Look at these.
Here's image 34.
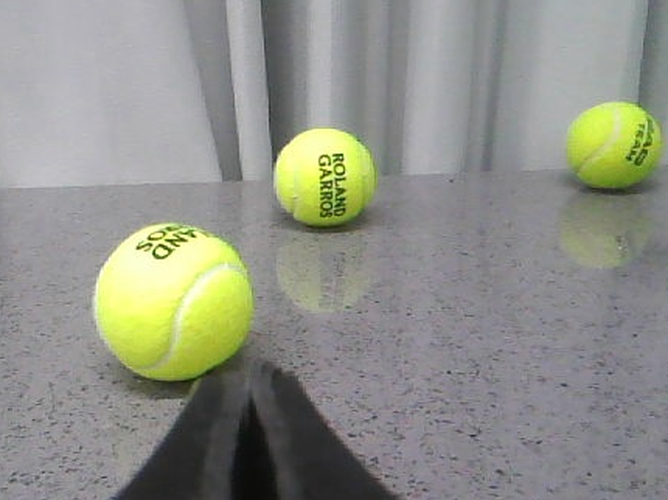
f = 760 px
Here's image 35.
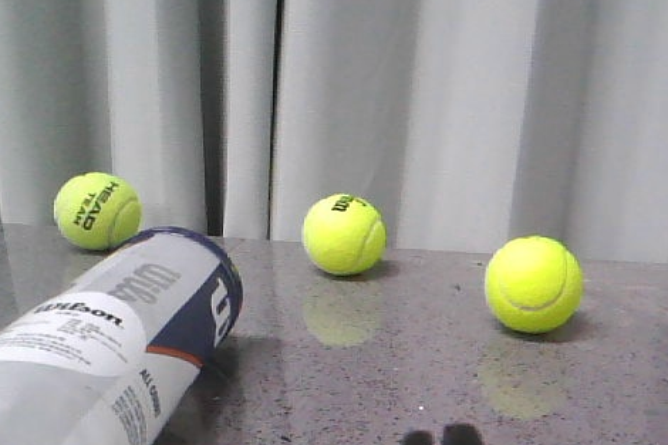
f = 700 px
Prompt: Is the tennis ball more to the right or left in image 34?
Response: Left

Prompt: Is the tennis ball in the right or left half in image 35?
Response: Right

